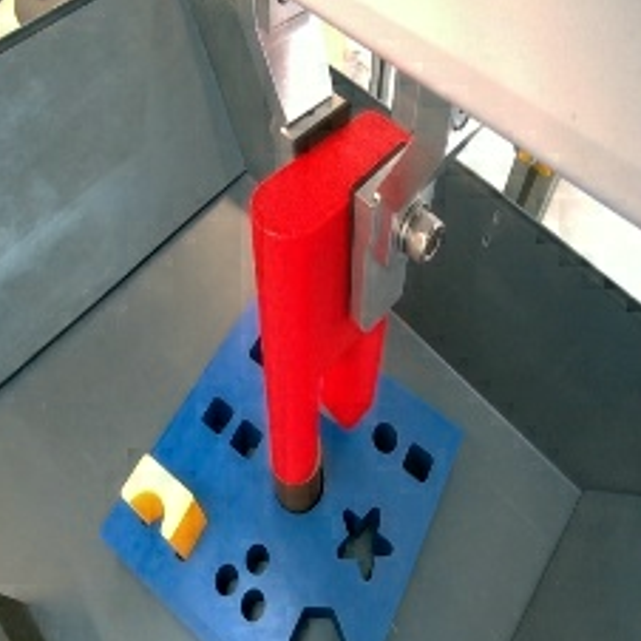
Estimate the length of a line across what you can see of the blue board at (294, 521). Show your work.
True span ≈ 22.5 cm
Opposite edges: (165, 435), (401, 592)
Span in pixels = √((401 - 165)² + (592 - 435)²) = 283 px
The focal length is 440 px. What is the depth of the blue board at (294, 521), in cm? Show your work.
Depth = focal length · true span / span in pixels = 440 · 22.5 / 283 = 35.0 cm
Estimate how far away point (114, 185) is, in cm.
51.0
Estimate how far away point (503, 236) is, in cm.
39.4
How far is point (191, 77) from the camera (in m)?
0.55
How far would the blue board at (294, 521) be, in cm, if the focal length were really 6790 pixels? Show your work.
Depth = focal length · true span / span in pixels = 6790 · 22.5 / 283 = 539.8 cm
